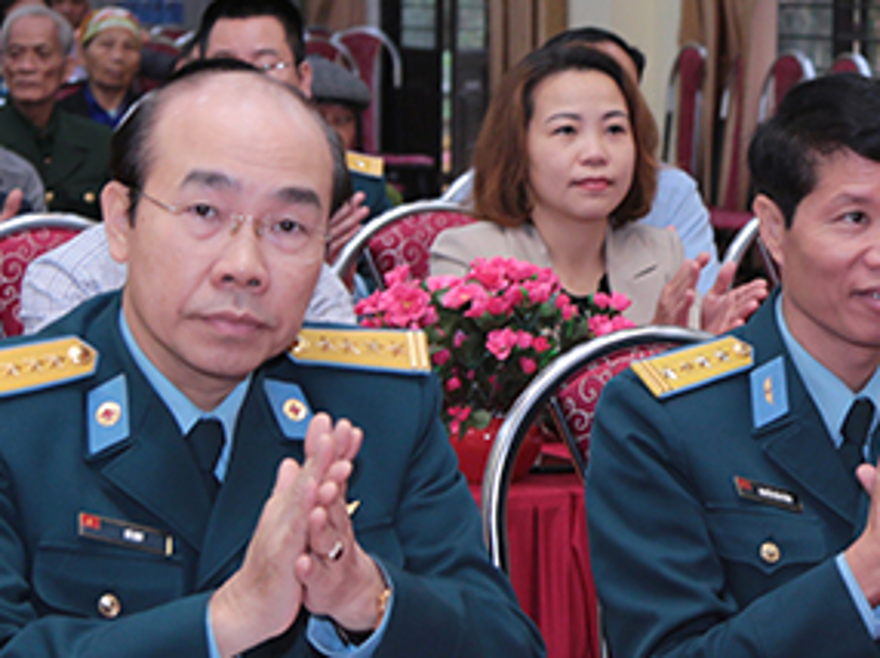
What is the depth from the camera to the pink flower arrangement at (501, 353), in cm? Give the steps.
Edge pixels: (447, 427), (620, 299)
True size parallel to the image plane ~ 30.7 cm
Size in the image = sqrt((620 - 447)**2 + (427 - 299)**2) = 215 px
Focal length ~ 2490 px
Distance from the camera = focal length * true size / size in the image = 2490 * 30.7 / 215 = 355.5 cm
